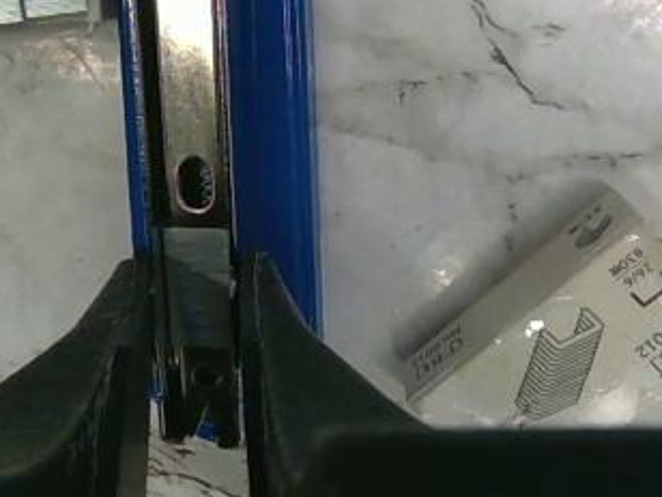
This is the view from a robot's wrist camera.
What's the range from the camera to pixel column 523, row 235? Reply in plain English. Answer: It's 6.6 inches away.
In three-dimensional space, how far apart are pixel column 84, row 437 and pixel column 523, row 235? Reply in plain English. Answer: 4.4 inches or so.
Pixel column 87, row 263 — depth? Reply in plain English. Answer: Its depth is about 6.7 inches.
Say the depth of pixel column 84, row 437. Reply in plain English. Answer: Roughly 3.0 inches from the viewpoint.
